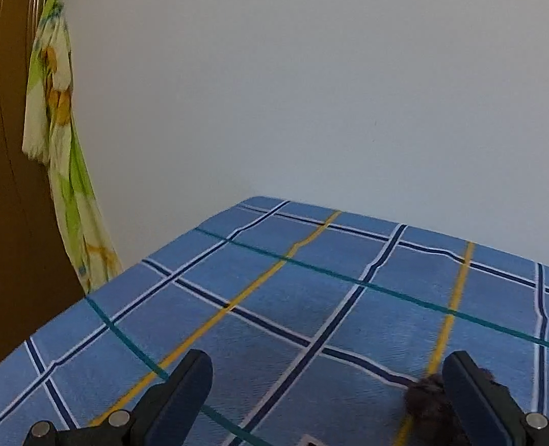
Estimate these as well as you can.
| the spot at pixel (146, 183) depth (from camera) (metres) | 0.694 |
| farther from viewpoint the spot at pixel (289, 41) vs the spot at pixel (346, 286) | spot at pixel (289, 41) |
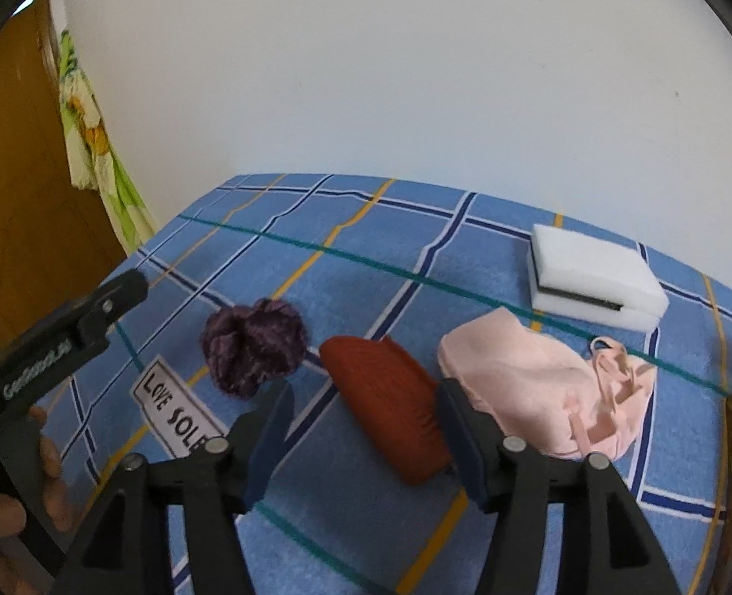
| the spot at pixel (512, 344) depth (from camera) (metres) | 0.125 |
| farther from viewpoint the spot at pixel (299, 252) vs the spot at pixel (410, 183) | spot at pixel (410, 183) |
